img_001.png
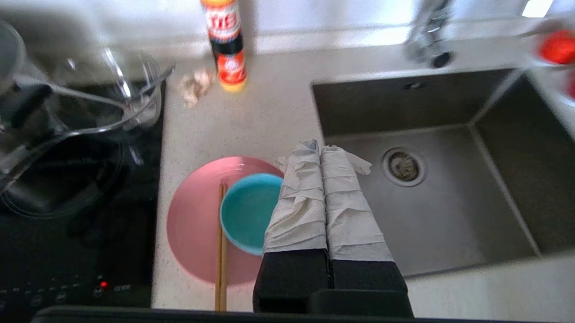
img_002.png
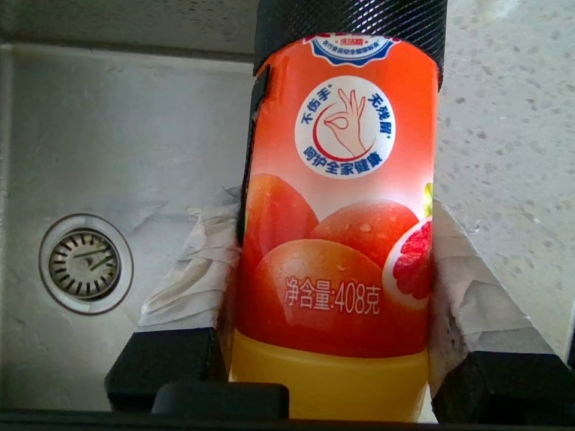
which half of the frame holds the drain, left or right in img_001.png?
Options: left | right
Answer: right
